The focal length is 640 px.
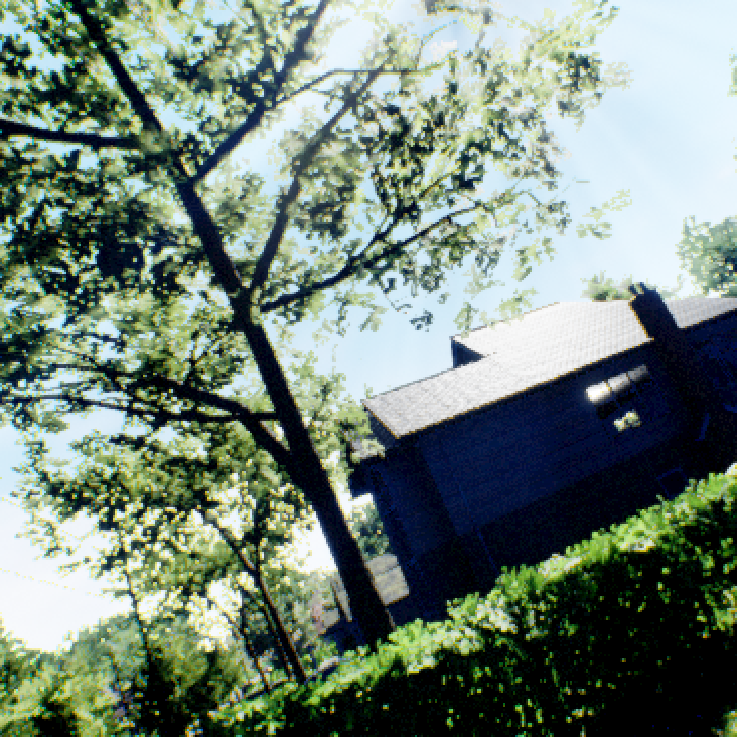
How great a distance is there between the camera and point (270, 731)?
28.8 feet

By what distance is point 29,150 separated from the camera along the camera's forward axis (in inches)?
328

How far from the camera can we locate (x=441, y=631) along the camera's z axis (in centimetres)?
1020

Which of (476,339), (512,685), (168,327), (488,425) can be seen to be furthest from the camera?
(476,339)

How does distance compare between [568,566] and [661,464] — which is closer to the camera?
[568,566]

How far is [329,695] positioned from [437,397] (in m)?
14.0

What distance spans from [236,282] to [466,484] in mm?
11934

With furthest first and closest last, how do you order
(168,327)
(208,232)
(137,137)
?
(168,327)
(208,232)
(137,137)

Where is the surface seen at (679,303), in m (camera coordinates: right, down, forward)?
(12.98, -2.72, 25.01)

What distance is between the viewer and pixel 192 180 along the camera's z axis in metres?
9.33

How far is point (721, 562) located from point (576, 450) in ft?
36.0

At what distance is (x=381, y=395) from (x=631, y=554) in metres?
14.2

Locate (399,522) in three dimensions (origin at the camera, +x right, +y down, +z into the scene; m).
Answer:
(1.15, 4.96, 21.15)

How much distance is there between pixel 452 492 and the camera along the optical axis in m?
19.7

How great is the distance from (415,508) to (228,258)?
12110mm

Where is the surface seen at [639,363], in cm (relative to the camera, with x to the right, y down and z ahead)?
(985, -18, 2206)

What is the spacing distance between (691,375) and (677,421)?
68.5 inches

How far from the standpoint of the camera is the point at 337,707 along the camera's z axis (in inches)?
334

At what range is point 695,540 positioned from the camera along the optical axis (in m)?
9.79

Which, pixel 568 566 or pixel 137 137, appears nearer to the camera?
pixel 137 137

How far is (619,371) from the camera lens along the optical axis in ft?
71.7

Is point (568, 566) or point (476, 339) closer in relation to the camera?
point (568, 566)

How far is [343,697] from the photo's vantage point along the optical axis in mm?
8483
